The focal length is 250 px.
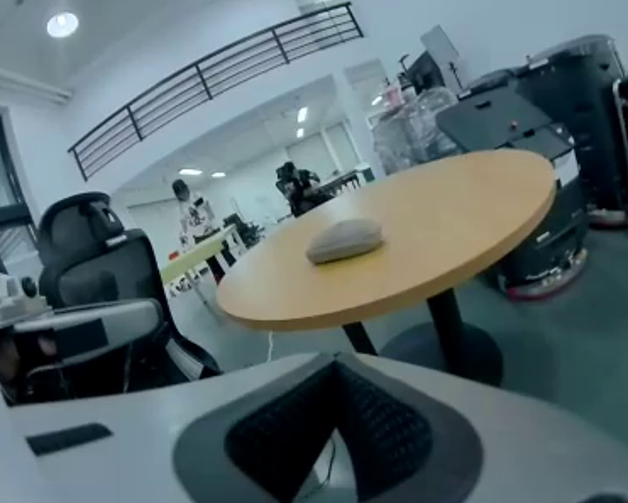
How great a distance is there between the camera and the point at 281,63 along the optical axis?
3831 millimetres

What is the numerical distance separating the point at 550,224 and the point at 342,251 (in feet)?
3.440

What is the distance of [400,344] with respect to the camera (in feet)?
3.483

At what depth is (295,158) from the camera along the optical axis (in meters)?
7.503

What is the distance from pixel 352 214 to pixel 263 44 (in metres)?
4.745

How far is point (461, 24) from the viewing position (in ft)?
5.686

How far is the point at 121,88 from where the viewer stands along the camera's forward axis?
3.759 m

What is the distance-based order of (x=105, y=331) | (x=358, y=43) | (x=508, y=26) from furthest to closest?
(x=358, y=43) > (x=508, y=26) > (x=105, y=331)

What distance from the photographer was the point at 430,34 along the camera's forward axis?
6.206 feet

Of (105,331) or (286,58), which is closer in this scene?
(105,331)

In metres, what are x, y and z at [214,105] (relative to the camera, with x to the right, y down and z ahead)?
(-1.793, -2.513, 3.962)

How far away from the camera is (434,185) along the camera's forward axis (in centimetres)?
65.9

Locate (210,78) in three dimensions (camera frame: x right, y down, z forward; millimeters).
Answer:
(-1884, -3004, 3826)

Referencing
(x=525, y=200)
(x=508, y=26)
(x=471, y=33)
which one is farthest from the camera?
(x=471, y=33)

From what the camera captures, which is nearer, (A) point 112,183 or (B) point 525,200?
(B) point 525,200

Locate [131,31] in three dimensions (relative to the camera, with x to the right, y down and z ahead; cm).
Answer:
(-373.1, -421.0, 344.8)

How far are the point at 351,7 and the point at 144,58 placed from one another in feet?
13.185

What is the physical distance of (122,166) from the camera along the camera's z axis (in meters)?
4.140

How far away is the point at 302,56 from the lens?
3792 millimetres

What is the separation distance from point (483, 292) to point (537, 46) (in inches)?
79.47

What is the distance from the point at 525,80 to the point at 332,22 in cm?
432.4

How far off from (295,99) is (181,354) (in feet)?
15.868

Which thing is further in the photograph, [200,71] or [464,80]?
[200,71]
